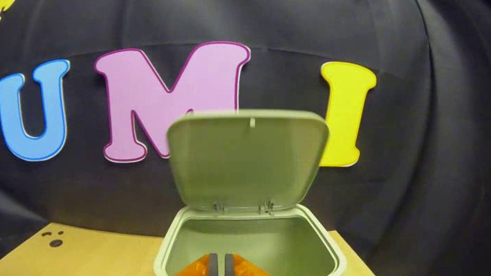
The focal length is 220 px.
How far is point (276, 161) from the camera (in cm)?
24.9
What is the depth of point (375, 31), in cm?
35.6
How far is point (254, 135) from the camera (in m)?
0.223
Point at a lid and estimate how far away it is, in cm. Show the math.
Location: (244, 153)
Opposite edges: (170, 160), (320, 158)
Size in the image = √((320 - 170)² + (160 - 158)²) = 150 px
Real size ≈ 17.5 cm
Depth = focal length × real size / size in the image = 220 × 17.5 / 150 = 25.7 cm
